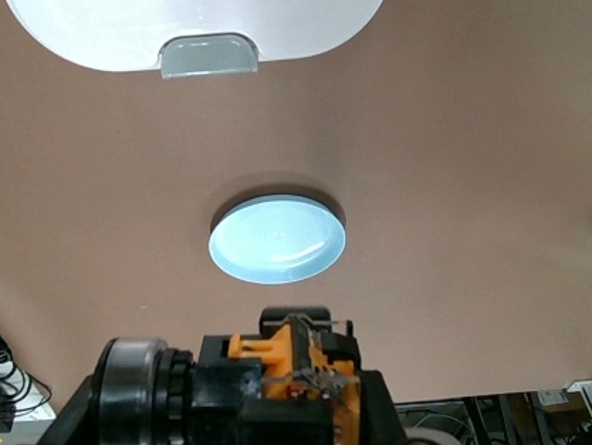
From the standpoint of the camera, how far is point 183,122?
23.58 inches

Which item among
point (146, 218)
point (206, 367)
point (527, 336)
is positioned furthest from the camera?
point (527, 336)

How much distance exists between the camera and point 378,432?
125 millimetres

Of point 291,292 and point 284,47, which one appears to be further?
point 291,292

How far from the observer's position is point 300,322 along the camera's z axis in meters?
0.15

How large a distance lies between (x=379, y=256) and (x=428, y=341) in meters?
0.32

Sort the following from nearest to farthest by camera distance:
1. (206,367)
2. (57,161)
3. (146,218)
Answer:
(206,367) → (57,161) → (146,218)

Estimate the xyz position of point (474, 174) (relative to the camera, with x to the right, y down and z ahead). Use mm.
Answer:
(229, -63, 714)

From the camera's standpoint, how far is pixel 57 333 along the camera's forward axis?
929 millimetres

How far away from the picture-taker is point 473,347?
1.12m

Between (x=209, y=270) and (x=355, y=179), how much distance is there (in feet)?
0.90

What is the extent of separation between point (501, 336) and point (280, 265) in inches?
20.69

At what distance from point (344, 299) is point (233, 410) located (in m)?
0.81

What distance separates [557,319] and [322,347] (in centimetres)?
104.6

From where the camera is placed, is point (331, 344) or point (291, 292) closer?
point (331, 344)

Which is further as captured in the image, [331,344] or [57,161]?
[57,161]

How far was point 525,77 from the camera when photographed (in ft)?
1.96

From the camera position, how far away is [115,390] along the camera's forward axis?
0.428 feet

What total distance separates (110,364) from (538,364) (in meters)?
1.24

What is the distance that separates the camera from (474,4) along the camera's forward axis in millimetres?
523

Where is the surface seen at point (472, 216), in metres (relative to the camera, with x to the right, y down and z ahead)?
(0.246, -0.009, 0.784)

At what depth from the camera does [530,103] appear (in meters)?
0.63

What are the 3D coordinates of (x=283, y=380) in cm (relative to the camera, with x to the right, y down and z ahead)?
(-0.3, 3.7, 13.1)
